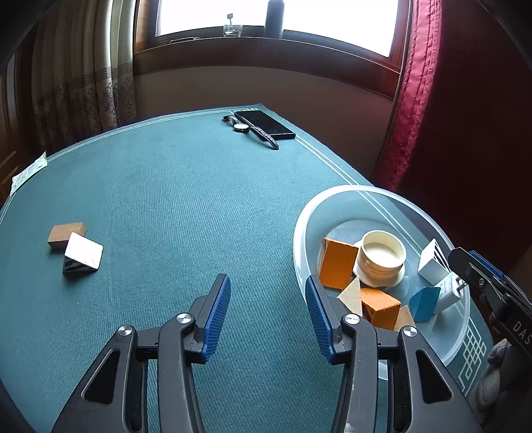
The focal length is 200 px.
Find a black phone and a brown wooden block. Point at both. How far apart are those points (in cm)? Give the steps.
Black phone: at (255, 118), depth: about 42.1 cm
Brown wooden block: at (338, 256), depth: about 17.1 cm
Gap in the image plane: about 28.6 cm
Depth gap = 42.1 - 17.1 = 25.0 cm
Distance = sqrt(gap in the image plane^2 + depth gap^2) = sqrt(28.6^2 + 25.0^2) = 38.0 cm
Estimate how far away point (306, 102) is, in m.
0.608
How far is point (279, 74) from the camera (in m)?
0.551
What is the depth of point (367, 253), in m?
0.186
